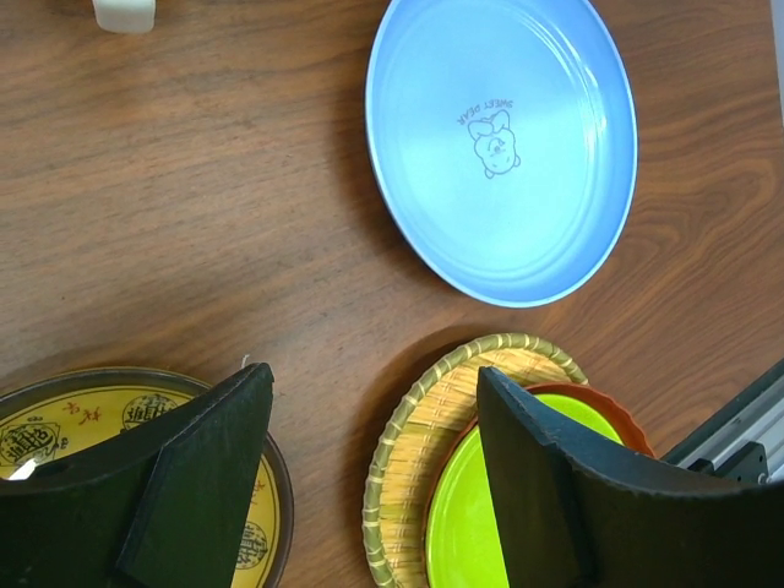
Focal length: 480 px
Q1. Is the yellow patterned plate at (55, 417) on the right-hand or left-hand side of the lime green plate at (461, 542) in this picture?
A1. Left

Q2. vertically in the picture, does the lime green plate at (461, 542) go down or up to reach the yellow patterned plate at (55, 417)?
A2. Up

